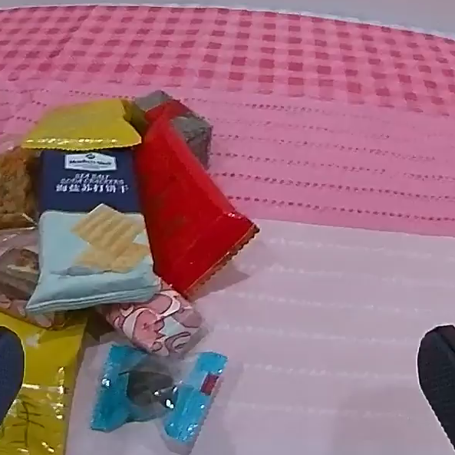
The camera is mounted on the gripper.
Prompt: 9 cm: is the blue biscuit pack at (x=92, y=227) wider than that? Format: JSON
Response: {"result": false}

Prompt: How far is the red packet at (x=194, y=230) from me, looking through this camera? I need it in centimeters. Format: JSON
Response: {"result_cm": 23.9}

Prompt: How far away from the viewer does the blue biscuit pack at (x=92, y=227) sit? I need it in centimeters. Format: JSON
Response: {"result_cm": 22.4}

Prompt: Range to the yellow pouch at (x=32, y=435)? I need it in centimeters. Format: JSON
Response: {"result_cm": 18.2}

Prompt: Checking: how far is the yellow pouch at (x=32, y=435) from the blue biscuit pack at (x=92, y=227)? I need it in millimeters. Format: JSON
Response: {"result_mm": 104}

